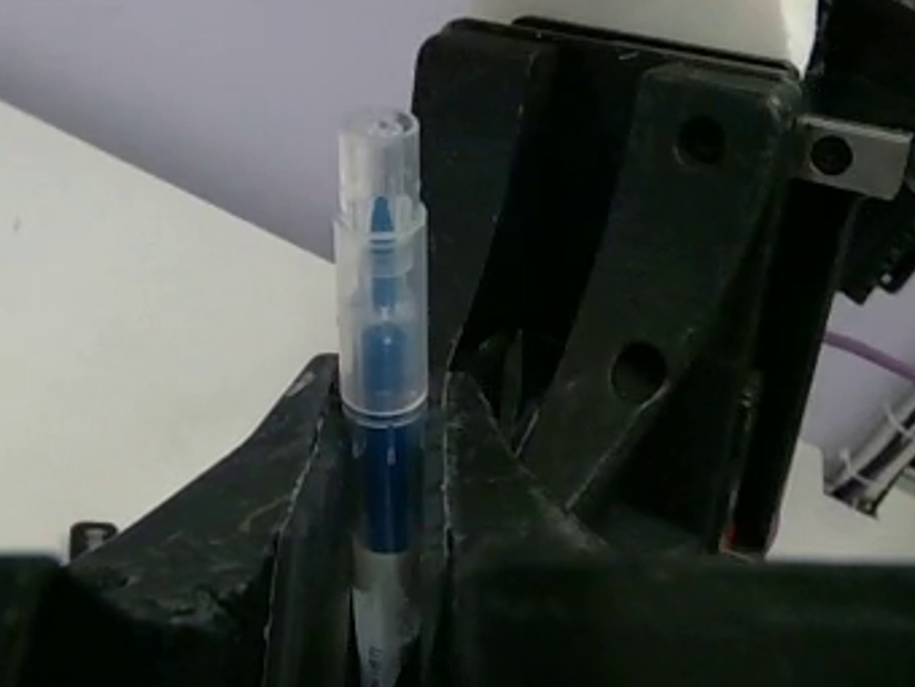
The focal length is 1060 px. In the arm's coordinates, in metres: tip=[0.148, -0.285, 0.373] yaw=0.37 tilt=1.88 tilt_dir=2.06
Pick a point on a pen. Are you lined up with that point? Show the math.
Pen: pixel (378, 224)
Going straight down, the gripper lands: below the image
Offset right in the image ~ -0.014 m
Offset up in the image ~ -0.022 m (as if seen from straight overhead; perspective puts the point's pixel above the landing spot)
Image right, in the arm's axes = (cos(yaw), sin(yaw)) = (cos(0.37), sin(0.37)) = (0.932, 0.362)
Image up, in the arm's axes = (-sin(yaw), cos(yaw)) = (-0.362, 0.932)
Move = offset right * image right + offset up * image up = -0.014 * (0.932, 0.362) + (-0.022) * (-0.362, 0.932) = (-0.005, -0.026) m
Goal = tip + move = (0.148, -0.285) + (-0.005, -0.026) = (0.143, -0.311) m
Distance to move = sqrt((-0.005)**2 + (-0.026)**2) = 0.026 m
Lined up (within 0.02 m)? 0.026 >= 0.02, so no
